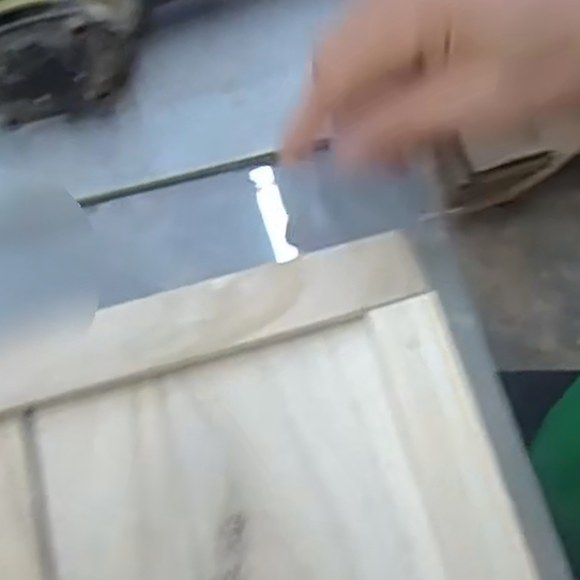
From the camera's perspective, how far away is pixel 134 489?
0.988 feet

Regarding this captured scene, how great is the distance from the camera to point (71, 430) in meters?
0.309

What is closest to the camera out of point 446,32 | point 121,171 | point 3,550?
point 446,32

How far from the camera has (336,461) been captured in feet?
0.996

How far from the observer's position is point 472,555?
0.295 meters

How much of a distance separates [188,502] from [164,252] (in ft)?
0.324

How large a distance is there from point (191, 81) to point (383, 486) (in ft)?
0.610

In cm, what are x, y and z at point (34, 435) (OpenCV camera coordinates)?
(-9.1, 5.1, 30.9)

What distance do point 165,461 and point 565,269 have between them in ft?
2.687

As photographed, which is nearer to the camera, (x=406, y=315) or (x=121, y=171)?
(x=406, y=315)

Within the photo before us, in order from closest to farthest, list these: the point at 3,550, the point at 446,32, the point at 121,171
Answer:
the point at 446,32
the point at 3,550
the point at 121,171

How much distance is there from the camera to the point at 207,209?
0.348 metres

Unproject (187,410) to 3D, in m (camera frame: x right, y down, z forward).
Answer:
(-0.037, 0.043, 0.309)

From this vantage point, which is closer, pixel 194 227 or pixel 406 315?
pixel 406 315

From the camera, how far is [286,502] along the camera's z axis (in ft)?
0.985

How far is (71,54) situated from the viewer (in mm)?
308

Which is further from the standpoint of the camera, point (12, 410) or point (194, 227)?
point (194, 227)

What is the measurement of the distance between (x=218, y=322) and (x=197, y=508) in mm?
64

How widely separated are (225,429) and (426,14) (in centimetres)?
15.8

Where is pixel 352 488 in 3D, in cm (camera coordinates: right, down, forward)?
(2.2, 6.9, 30.2)

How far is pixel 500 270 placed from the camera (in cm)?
101.9

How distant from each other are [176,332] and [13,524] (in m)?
0.084

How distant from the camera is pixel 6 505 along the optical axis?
0.984 ft
